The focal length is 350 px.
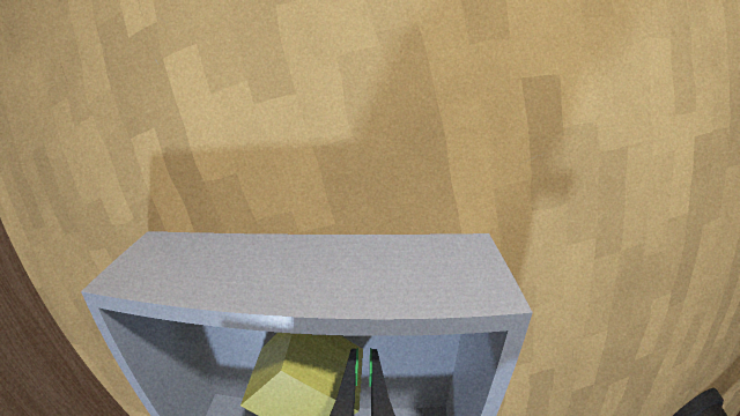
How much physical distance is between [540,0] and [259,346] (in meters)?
0.216

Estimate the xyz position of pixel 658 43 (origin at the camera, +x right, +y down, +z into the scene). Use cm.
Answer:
(13.3, -7.6, 11.2)

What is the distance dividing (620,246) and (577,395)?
0.128 m

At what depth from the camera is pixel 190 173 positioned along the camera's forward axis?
14.5 centimetres

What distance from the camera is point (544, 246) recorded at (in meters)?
0.154

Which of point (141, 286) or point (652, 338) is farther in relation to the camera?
point (652, 338)

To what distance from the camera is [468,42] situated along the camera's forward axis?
0.121 m

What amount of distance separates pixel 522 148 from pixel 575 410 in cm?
21.8

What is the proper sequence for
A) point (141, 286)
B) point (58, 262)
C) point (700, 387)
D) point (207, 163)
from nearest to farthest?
point (141, 286) < point (207, 163) < point (58, 262) < point (700, 387)

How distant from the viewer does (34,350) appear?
322 millimetres

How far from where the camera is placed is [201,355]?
187 millimetres

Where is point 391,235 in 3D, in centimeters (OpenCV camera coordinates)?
(0.9, 1.2, 15.3)

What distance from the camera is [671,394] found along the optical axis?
0.699 ft

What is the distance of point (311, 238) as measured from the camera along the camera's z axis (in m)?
0.151

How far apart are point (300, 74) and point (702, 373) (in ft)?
1.363

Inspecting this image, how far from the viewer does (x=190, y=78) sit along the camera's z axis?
12.8 cm

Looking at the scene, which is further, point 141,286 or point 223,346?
point 223,346
